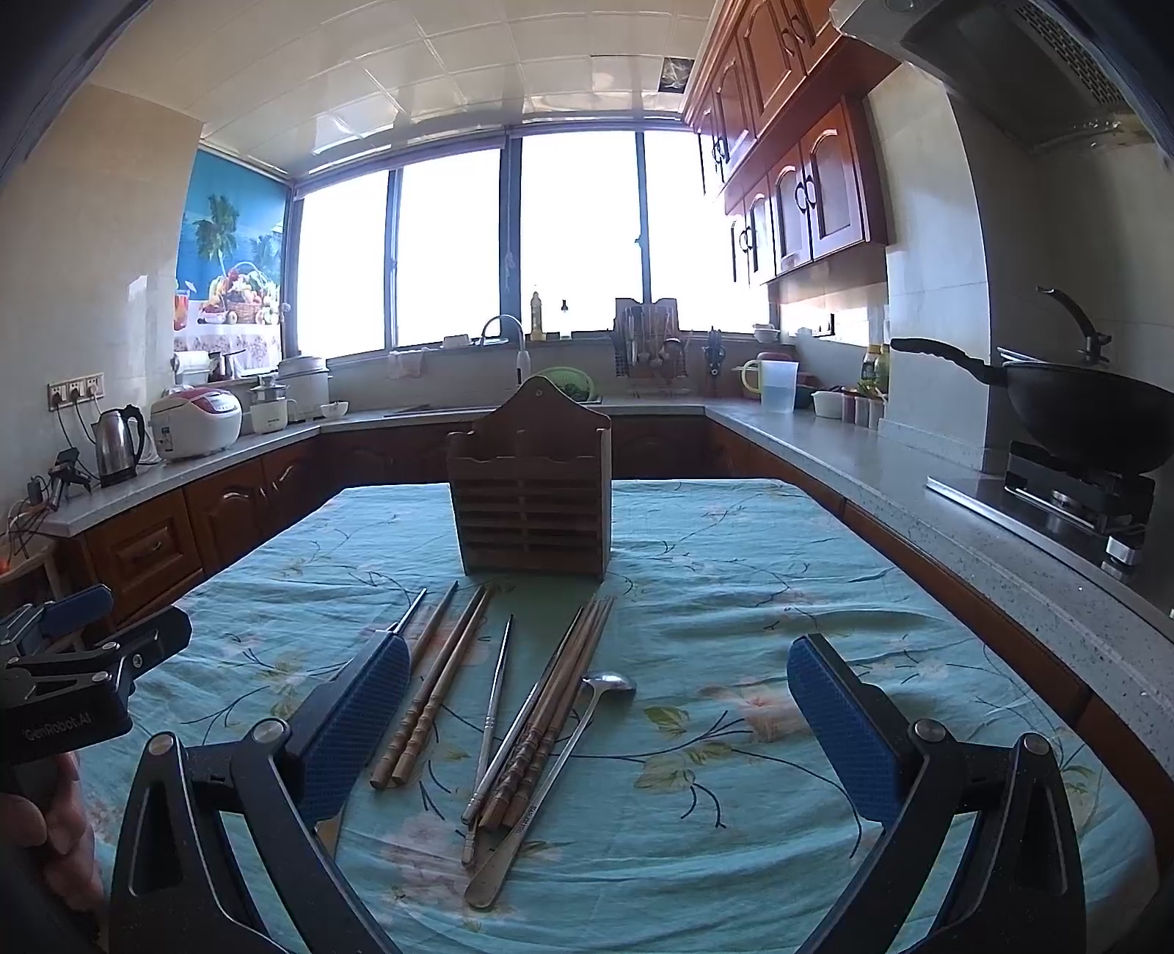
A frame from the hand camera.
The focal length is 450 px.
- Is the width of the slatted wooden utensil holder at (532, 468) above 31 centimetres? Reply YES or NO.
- NO
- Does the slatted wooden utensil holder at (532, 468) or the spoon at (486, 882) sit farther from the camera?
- The slatted wooden utensil holder
